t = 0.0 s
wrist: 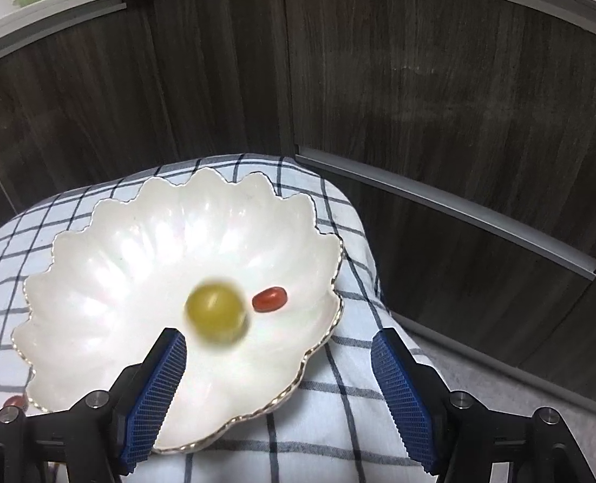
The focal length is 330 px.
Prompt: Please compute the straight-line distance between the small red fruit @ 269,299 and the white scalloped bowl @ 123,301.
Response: 15.3 centimetres

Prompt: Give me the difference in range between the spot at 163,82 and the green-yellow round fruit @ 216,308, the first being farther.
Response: 44.5 centimetres

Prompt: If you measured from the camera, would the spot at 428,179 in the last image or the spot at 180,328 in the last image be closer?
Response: The spot at 180,328 in the last image

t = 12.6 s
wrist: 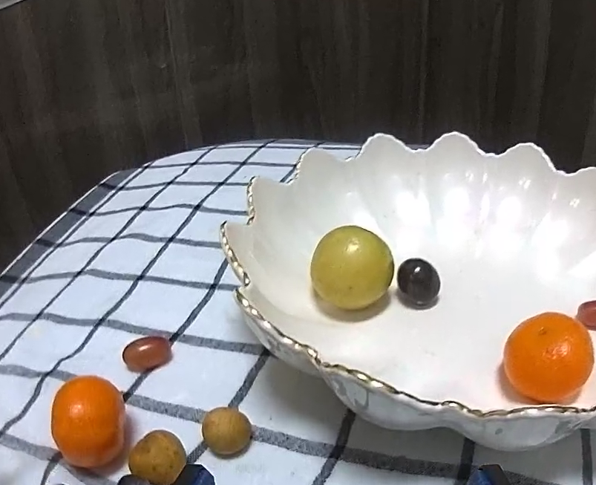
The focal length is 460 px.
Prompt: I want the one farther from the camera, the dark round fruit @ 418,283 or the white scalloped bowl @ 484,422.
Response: The dark round fruit

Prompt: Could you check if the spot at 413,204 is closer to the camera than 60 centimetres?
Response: Yes

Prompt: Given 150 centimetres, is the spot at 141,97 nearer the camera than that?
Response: Yes

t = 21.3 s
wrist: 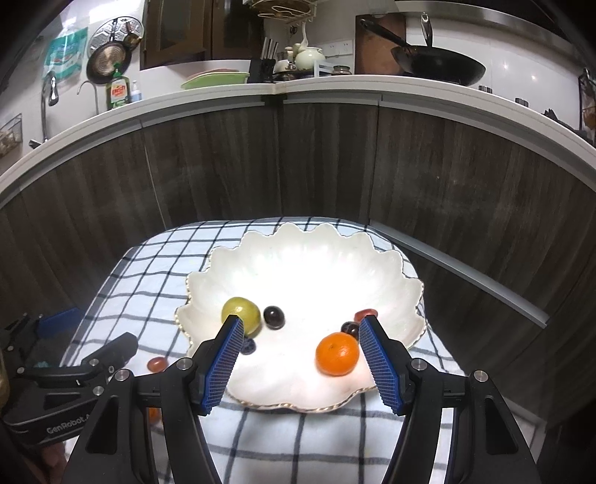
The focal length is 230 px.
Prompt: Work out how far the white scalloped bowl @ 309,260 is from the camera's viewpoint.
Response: 36.0 centimetres

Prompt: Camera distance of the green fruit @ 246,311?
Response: 24.9 centimetres

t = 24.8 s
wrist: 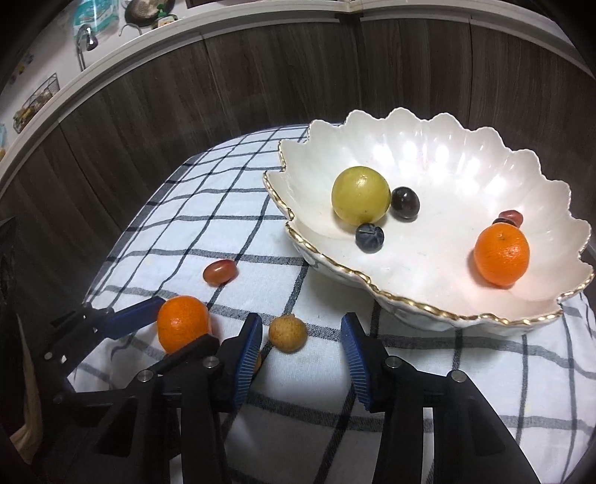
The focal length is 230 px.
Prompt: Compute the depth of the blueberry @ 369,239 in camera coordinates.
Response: 16.1 centimetres

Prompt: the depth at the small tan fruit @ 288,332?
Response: 12.6 centimetres

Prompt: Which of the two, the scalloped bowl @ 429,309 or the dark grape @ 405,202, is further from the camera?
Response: The dark grape

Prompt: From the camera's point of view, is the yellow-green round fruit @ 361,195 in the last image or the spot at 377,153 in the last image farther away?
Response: The spot at 377,153 in the last image

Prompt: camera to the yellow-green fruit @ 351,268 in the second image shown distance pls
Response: 24.7 centimetres

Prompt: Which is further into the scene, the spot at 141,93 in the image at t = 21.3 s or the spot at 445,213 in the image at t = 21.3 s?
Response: The spot at 141,93 in the image at t = 21.3 s

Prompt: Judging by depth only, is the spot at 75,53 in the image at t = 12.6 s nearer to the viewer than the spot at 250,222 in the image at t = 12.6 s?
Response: No

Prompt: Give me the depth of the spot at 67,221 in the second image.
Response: 42.4 centimetres

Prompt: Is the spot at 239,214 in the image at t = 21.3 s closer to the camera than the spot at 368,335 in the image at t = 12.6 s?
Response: No

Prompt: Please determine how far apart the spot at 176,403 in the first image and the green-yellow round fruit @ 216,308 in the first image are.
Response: 8.2 centimetres

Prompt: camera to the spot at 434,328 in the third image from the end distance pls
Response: 24.9 centimetres

